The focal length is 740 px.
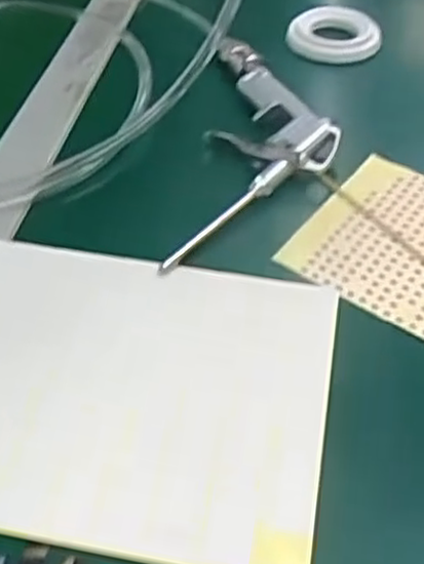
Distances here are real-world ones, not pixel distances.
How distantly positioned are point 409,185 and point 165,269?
16.0 centimetres

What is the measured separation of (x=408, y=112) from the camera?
0.85 m

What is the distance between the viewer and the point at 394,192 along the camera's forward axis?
439 millimetres

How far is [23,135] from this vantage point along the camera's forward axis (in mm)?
506

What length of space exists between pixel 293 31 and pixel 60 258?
29.2 cm

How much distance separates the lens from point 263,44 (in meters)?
0.80

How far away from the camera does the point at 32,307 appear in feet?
1.29

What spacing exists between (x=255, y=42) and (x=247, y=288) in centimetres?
48.6

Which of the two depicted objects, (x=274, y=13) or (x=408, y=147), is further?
(x=408, y=147)

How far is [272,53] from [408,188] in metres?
0.43

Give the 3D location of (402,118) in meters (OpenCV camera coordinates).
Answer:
(0.230, -0.196, 0.860)

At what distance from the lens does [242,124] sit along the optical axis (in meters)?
0.47

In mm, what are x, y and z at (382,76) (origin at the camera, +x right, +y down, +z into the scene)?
(198, -238, 825)

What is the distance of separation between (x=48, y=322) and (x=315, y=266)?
143 mm

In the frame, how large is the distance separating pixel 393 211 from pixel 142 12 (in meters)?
0.30

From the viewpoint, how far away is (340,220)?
1.384ft

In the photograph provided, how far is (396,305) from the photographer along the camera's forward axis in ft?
1.25

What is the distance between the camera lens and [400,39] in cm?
79.5

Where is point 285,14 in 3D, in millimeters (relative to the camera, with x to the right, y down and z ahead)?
(80, -291, 771)
